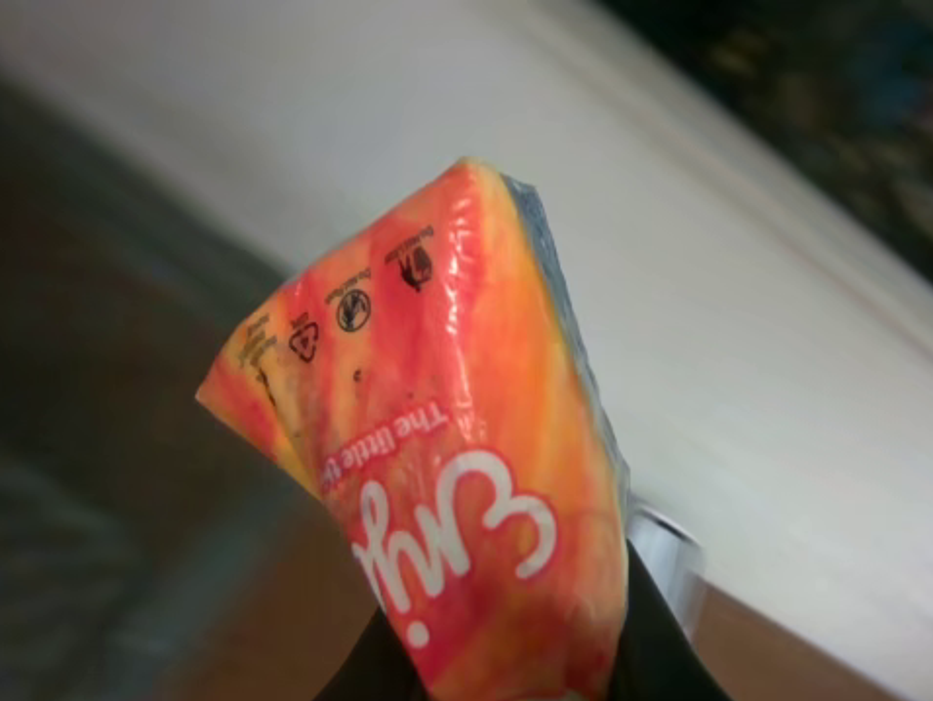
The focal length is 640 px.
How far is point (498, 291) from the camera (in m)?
0.07
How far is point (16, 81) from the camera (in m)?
0.52
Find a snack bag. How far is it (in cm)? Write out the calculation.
Position in the image: (399, 379)
Edge pixels: (332, 252), (622, 618)
Size in the image = √((622 − 332)² + (618 − 252)²) = 467 px
Real size ≈ 5.2 cm
Depth = focal length × real size ÷ size in the image = 640 × 5.2 ÷ 467 = 7.1 cm
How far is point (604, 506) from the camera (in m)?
0.07
